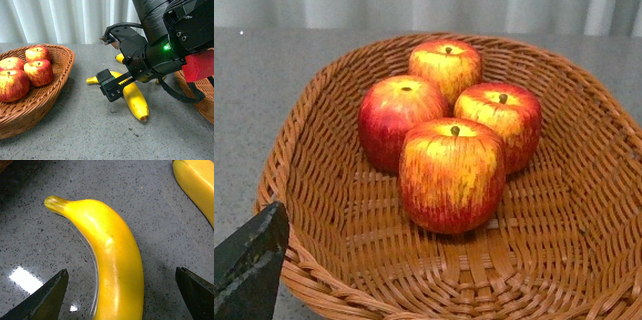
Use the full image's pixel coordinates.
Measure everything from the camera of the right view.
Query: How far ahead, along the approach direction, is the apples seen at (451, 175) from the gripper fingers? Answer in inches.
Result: Close to 4.9 in.
